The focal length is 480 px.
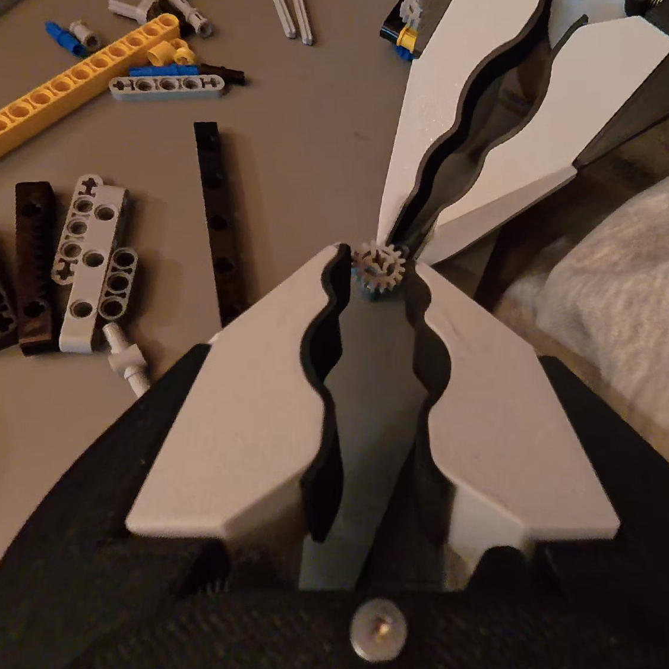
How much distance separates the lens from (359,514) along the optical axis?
0.15 metres

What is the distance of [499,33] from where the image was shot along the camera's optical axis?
0.439 ft

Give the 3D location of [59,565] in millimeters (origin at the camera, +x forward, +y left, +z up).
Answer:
(66, 33, -28)

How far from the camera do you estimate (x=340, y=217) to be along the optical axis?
178 mm

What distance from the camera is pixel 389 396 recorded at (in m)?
0.16

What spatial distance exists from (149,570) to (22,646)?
0.01 m

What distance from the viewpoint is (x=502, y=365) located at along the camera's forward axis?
8.9cm

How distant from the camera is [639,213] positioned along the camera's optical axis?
5.34 inches

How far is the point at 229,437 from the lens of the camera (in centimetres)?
8.0

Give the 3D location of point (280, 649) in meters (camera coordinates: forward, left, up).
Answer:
(0.052, 0.005, -0.032)

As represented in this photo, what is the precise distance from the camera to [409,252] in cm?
16.8

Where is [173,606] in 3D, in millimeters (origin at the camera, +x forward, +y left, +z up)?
(57, 17, -29)

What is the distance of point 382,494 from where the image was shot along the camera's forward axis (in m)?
0.15
